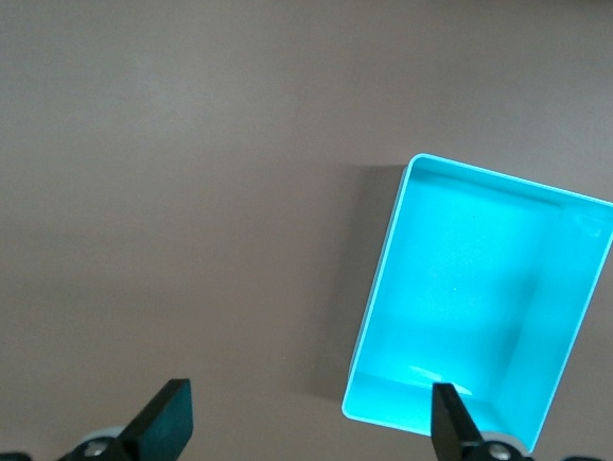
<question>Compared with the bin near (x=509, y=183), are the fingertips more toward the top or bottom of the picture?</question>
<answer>Bottom</answer>
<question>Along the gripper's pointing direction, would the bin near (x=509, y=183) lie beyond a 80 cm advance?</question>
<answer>No</answer>
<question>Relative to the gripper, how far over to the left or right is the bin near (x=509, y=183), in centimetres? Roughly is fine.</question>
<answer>right by 21</answer>
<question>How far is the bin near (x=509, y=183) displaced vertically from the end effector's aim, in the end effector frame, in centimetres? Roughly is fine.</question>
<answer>up by 9</answer>
